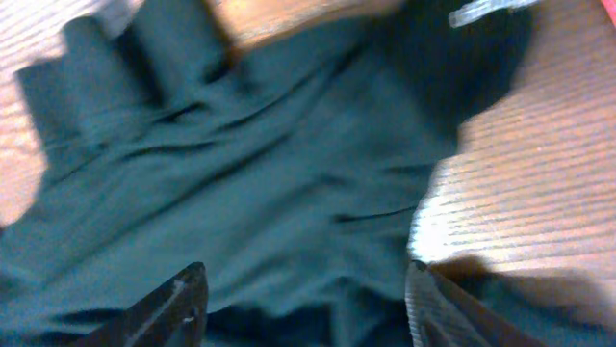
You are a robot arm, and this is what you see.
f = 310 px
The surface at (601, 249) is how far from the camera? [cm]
16.6 cm.
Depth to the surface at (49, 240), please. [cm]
29.7 cm.
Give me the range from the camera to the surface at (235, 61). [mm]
200 mm.
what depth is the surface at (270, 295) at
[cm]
23.5 cm.
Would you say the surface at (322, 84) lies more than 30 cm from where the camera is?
Nope.
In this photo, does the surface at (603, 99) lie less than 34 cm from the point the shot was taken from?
Yep.
